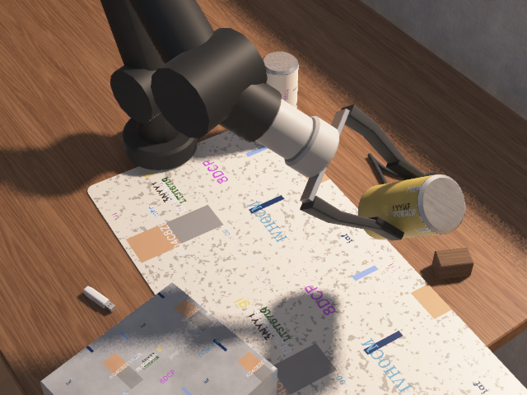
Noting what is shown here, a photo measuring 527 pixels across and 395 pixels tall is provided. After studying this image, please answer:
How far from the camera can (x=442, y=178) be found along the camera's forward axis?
97.4 cm

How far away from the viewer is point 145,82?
118.0 centimetres

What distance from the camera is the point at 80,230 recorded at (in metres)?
1.211

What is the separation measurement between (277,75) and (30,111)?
408mm

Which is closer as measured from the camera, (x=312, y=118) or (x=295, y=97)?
(x=312, y=118)

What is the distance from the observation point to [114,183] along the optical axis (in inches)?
49.96

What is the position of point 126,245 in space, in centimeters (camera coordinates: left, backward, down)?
(18.3, -118.9, 6.4)

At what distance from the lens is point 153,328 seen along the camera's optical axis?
101.4cm

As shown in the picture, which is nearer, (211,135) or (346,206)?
(346,206)

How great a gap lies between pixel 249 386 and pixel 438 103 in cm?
62.7

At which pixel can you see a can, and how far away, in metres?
(416, 206), 0.962 metres

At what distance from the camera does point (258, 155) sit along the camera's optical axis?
1.309 meters

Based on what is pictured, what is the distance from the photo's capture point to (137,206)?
123.9cm

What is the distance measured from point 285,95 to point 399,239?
1.127 feet

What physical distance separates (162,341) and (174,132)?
37.3 cm

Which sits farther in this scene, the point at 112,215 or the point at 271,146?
the point at 112,215

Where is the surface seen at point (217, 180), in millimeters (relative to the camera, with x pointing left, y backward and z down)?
(65, -1274, -24)

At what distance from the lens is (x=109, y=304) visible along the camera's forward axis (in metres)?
1.112
